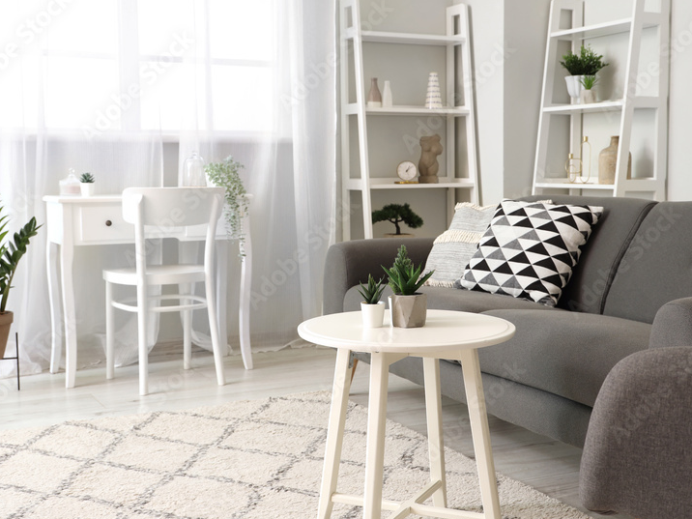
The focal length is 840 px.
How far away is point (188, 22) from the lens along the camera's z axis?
4.14 metres

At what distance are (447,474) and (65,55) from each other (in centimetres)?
266

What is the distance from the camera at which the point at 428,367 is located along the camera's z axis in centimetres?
207

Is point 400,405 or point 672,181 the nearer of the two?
point 400,405

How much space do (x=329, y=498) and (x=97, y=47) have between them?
107 inches

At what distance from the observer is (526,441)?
2.74m

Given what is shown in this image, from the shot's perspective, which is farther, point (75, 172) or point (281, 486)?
point (75, 172)

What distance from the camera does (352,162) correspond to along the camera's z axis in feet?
15.3

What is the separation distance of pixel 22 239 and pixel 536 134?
2.59m

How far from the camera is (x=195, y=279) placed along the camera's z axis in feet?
12.0

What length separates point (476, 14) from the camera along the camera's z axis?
4.57 metres

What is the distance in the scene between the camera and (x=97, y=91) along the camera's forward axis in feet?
13.0

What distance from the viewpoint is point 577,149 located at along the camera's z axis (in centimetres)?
446

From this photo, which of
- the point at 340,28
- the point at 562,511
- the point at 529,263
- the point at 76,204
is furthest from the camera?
the point at 340,28

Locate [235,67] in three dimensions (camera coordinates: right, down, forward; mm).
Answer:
(-556, -970, 4270)

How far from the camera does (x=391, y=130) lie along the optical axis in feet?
15.5

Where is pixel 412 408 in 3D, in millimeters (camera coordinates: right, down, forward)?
(249, 558, 3153)

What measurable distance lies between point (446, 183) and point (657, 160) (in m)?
1.15

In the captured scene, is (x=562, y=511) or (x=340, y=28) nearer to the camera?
(x=562, y=511)

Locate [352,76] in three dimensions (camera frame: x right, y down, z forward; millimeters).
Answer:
(35, -994, 4573)

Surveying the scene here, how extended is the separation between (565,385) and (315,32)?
2760mm

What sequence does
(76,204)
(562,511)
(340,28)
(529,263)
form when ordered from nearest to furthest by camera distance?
1. (562,511)
2. (529,263)
3. (76,204)
4. (340,28)

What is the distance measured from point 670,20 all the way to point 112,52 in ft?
8.59
